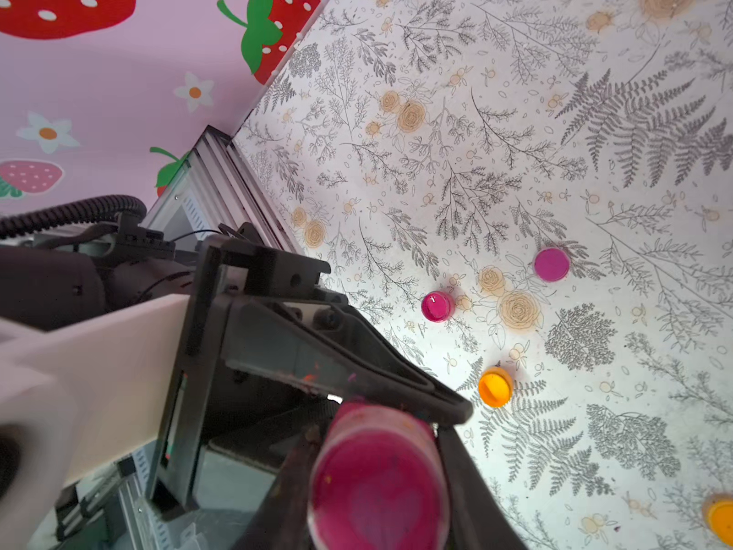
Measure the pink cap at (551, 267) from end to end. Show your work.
Physical size ≈ 3.1 cm
Edges: (551, 248), (551, 281)
Size in pixels = 281 − 248 = 33 px
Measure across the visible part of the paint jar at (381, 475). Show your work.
Physical size ≈ 3.0 cm
Edges: (311, 475), (444, 475)
Size in pixels = 444 − 311 = 133 px
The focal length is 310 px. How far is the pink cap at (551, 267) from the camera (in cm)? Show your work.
Depth = focal length × physical size / size in pixels = 310 × 3.1 / 33 = 29.1 cm
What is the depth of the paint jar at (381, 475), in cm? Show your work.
Depth = focal length × physical size / size in pixels = 310 × 3.0 / 133 = 7.0 cm
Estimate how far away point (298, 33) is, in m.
0.544
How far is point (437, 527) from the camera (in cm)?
6.6
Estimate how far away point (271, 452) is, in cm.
11.0
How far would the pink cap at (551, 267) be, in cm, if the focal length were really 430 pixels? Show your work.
Depth = focal length × physical size / size in pixels = 430 × 3.1 / 33 = 40.4 cm
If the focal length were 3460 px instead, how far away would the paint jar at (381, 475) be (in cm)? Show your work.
Depth = focal length × physical size / size in pixels = 3460 × 3.0 / 133 = 78.0 cm
